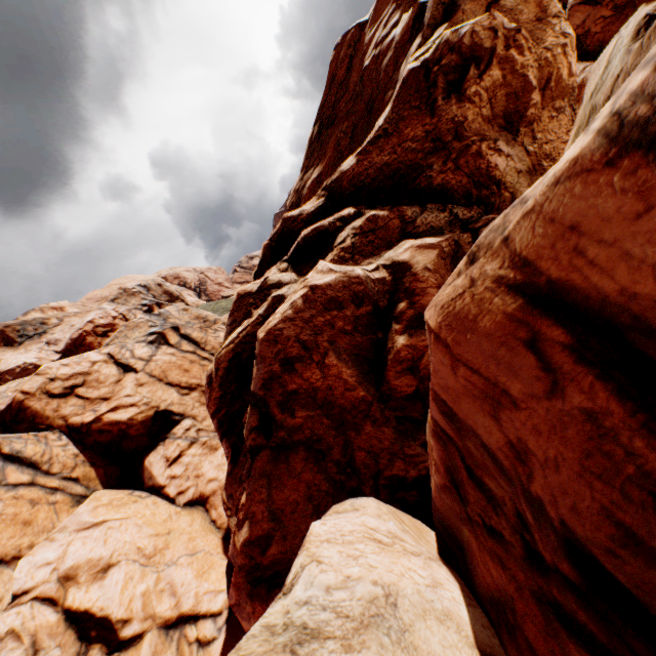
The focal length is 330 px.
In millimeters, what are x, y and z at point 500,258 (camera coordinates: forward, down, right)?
(3887, -820, 2047)

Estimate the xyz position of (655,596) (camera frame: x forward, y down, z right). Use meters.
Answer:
(2.63, 2.15, 2.62)

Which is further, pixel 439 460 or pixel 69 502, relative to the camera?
pixel 69 502

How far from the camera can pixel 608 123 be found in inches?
116

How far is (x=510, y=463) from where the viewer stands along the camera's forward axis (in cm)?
372

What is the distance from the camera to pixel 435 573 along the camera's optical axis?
15.0 ft

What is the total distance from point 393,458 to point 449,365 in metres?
4.32

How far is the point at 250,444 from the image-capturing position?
8.35m

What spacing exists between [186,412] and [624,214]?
2607 cm

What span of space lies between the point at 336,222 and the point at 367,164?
2408 mm

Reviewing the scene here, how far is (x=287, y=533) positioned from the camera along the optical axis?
25.0 ft

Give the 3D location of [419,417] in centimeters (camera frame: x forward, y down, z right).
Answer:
(809, 221, 226)

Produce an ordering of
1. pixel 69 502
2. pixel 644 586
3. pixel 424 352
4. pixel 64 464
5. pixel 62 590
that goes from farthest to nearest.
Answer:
1. pixel 64 464
2. pixel 69 502
3. pixel 62 590
4. pixel 424 352
5. pixel 644 586

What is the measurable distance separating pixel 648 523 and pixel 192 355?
2940cm

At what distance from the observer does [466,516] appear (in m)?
4.50

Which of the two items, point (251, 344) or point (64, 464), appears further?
point (64, 464)

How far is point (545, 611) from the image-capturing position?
3.36 metres

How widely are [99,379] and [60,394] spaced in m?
2.36

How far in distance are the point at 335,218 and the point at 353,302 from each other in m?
4.37

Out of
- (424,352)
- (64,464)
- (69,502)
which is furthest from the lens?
(64,464)

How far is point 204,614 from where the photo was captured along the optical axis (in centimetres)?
1284

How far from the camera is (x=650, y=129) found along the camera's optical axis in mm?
2650

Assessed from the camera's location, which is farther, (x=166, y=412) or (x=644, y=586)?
(x=166, y=412)
